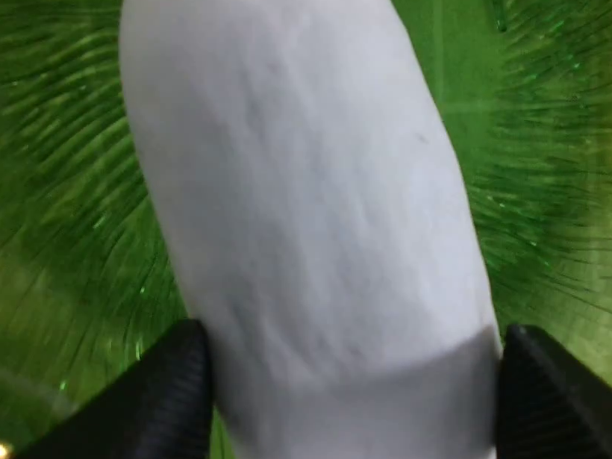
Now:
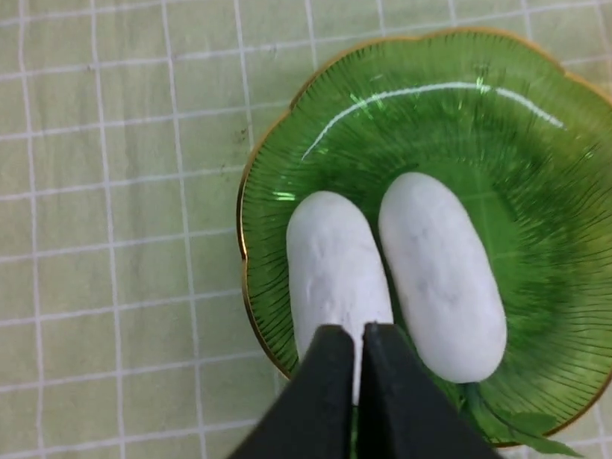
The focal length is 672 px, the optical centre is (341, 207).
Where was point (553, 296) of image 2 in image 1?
[549, 201]
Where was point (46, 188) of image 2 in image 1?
out of view
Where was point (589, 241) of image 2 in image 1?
out of view
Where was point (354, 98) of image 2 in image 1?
out of view
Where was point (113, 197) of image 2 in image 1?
out of view
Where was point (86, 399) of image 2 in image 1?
out of view
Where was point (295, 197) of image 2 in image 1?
out of view
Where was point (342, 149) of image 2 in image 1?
out of view
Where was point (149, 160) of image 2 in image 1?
out of view
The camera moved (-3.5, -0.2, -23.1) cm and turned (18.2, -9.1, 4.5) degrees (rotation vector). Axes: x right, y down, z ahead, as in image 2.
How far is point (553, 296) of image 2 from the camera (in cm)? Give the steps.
In image 1: (549, 201)
Lens distortion: small
Without the rotation = (549, 201) rotated by (-18.2, 9.1, -4.5) degrees = (695, 405)
Disparity in x = 695 − 553 = 142 px
Pixels from centre = 695 − 341 = 354 px
Depth = (focal length × move right − pixels from centre × move ahead) / disparity = (672 × (-3.5) − 354 × (-23.1)) / 142 = (-2352 − (-8177.4)) / 142 = 5825.4 / 142 = 41.0 cm
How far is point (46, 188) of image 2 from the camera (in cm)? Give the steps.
In image 1: out of view, so can't triangulate
Estimated depth ≈ 43.2 cm
